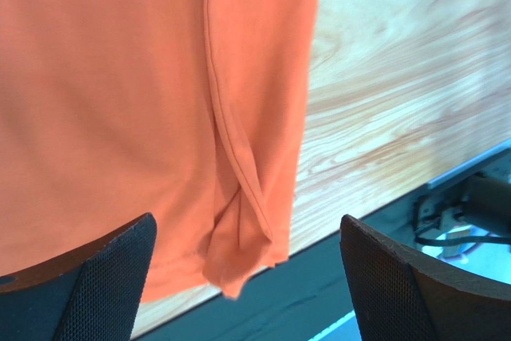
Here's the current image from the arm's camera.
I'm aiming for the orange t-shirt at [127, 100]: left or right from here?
Going by the photo, left.
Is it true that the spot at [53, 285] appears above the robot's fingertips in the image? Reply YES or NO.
NO.
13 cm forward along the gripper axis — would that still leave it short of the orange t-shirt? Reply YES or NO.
NO.
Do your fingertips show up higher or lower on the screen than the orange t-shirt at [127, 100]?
The fingertips are lower in the photo.
